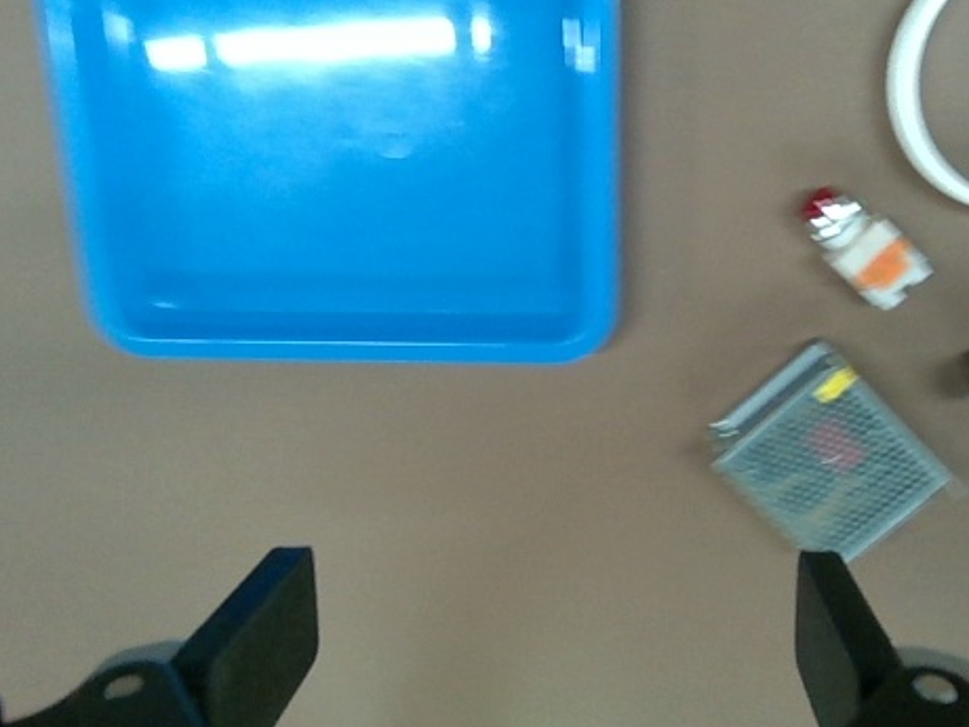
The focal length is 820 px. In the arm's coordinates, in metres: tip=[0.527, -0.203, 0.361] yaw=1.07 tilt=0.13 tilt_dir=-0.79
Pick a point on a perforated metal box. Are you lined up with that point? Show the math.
Perforated metal box: at (822, 458)
Where the gripper would land: (610, 272)
Error right in the image ≈ 0.131 m
Error up in the image ≈ -0.118 m
Image right, in the arm's axes = (cos(yaw), sin(yaw)) = (cos(1.07), sin(1.07)) = (0.480, 0.877)
Image up, in the arm's axes = (-sin(yaw), cos(yaw)) = (-0.877, 0.480)
Move = error right × image right + error up × image up = 0.131 × (0.480, 0.877) + (-0.118) × (-0.877, 0.480) = (0.166, 0.058) m
Goal = tip + move = (0.527, -0.203) + (0.166, 0.058) = (0.693, -0.145) m
Distance to move = √(0.166² + 0.058²) = 0.176 m
Lined up (within 0.02 m)? 0.176 ≥ 0.02, so no
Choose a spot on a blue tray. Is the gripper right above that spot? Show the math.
Blue tray: at (340, 119)
Where the gripper would land: (610, 272)
Error right in the image ≈ -0.166 m
Error up in the image ≈ 0.094 m
Image right, in the arm's axes = (cos(yaw), sin(yaw)) = (cos(1.07), sin(1.07)) = (0.480, 0.877)
Image up, in the arm's axes = (-sin(yaw), cos(yaw)) = (-0.877, 0.480)
Move = error right × image right + error up × image up = -0.166 × (0.480, 0.877) + 0.094 × (-0.877, 0.480) = (-0.162, -0.100) m
Goal = tip + move = (0.527, -0.203) + (-0.162, -0.100) = (0.365, -0.303) m
Distance to move = √((-0.162)² + (-0.100)²) = 0.190 m
Lined up (within 0.02 m)? 0.190 ≥ 0.02, so no
